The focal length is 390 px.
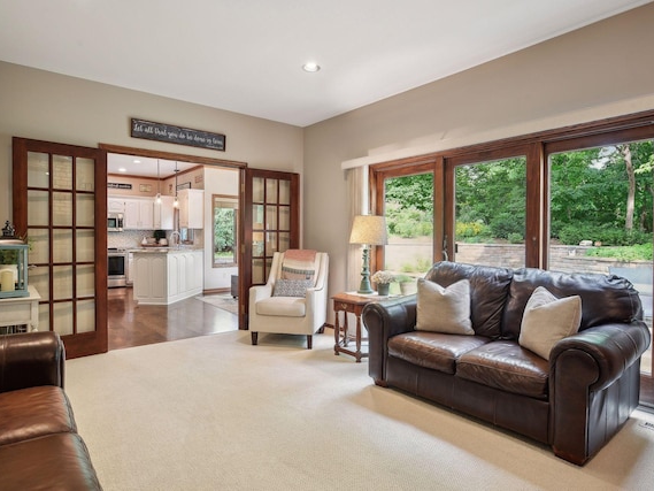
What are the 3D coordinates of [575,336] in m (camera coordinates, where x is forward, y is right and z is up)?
(2.20, 1.39, -0.51)

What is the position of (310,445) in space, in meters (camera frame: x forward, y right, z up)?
(2.28, -0.09, -1.16)

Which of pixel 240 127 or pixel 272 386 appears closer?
pixel 272 386

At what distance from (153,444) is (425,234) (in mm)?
3104

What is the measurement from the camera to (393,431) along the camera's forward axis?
8.05 ft

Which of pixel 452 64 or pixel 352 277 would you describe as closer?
pixel 452 64

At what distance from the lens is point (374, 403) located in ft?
9.42

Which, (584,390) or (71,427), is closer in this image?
(71,427)

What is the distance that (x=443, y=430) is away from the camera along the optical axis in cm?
248

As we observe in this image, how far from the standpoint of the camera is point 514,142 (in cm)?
337

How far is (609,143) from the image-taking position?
2924 mm

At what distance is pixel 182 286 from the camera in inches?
291

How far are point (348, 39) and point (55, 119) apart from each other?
289cm

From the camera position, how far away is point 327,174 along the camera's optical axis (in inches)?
205

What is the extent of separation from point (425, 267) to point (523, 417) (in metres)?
2.02

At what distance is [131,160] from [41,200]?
179 inches

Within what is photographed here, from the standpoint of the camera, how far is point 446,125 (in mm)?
3815

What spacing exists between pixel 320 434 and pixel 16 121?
3796mm

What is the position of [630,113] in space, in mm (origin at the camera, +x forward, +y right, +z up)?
(2677, 2065, 900)

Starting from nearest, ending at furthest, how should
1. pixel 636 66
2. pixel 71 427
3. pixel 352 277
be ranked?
pixel 71 427
pixel 636 66
pixel 352 277

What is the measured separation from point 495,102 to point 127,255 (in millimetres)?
8560

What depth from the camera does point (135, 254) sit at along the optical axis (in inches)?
279

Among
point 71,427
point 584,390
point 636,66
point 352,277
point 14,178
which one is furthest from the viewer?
point 352,277
